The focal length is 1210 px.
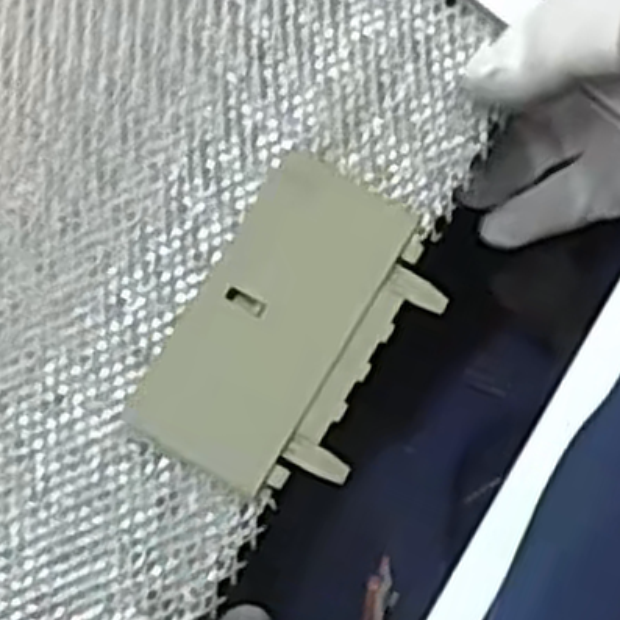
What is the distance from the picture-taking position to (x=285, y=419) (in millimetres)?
310

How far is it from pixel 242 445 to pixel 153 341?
0.124 ft

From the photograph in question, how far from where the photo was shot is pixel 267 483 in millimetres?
308

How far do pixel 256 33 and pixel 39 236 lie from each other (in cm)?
8.1

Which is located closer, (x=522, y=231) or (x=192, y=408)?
(x=192, y=408)

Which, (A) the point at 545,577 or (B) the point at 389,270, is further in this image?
(B) the point at 389,270

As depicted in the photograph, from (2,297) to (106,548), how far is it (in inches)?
2.87

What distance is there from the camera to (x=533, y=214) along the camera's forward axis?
0.355 meters

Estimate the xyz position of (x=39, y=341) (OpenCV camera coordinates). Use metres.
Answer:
(-0.071, 0.008, 0.324)

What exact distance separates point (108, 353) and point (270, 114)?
78 millimetres

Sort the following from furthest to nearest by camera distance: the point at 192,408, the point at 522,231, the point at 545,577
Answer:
the point at 522,231 → the point at 192,408 → the point at 545,577

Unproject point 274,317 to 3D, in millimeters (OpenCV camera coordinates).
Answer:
(-9, 2, 316)

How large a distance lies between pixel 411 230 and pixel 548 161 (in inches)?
2.60

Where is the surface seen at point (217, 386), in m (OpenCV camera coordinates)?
(-0.024, 0.020, 0.312)

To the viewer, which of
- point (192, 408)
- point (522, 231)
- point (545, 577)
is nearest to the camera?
point (545, 577)

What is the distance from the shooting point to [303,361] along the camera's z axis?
31.4 cm

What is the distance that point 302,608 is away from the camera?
0.335 metres

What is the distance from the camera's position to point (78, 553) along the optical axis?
0.309 metres

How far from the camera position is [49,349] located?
323 millimetres

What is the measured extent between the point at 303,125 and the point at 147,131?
4.2 cm

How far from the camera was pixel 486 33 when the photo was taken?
33.1 cm

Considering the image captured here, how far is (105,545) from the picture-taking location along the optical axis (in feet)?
1.016
